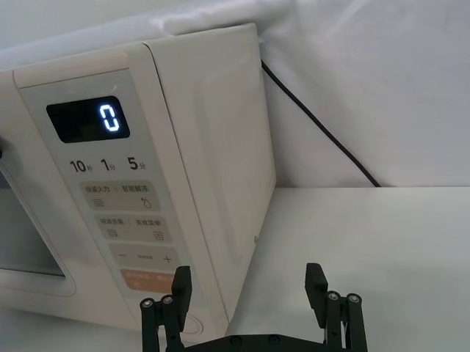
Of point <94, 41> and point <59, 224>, point <59, 224> is lower.
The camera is 249 mm above the table.
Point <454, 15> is 225 mm above the table.
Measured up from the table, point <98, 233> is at 136 mm.
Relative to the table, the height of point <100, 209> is 158 mm.
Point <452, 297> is 0 mm above the table.
